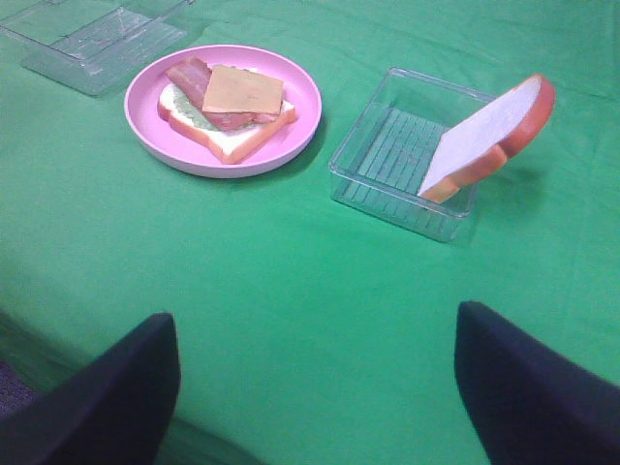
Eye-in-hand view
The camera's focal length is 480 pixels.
Would you say the sandwich seen at (229, 108) is wider than 5.5 centimetres? yep
If I'm looking through this camera, how far away is the plate, in centimeters? Leave out the unit. 49.2
